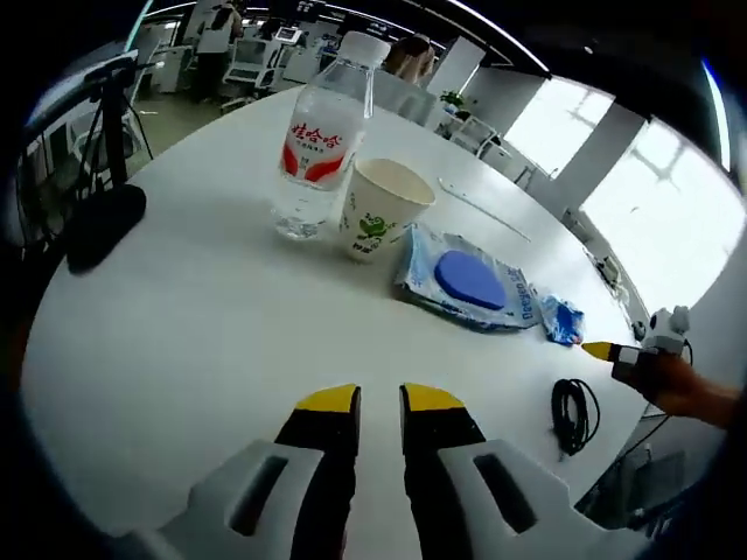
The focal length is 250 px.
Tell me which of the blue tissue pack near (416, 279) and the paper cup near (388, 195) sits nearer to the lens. paper cup
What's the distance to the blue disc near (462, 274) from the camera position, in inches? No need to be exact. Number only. 11
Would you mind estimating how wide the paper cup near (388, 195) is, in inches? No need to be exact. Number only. 2
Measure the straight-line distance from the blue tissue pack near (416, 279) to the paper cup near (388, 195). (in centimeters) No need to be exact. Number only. 9
